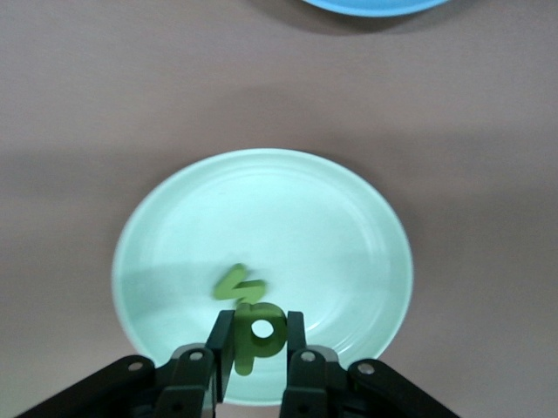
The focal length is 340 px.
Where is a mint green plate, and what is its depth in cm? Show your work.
Location: (310, 228)
Edges: (114, 256), (411, 259)
Size in the image = √((411 - 114)² + (259 - 256)²) = 297 px
Physical size ≈ 18.8 cm
Distance from the camera = focal length · physical size / size in the image = 340 · 18.8 / 297 = 21.5 cm
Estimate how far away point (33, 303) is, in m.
0.249
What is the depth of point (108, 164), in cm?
21.7
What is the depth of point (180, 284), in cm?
24.3
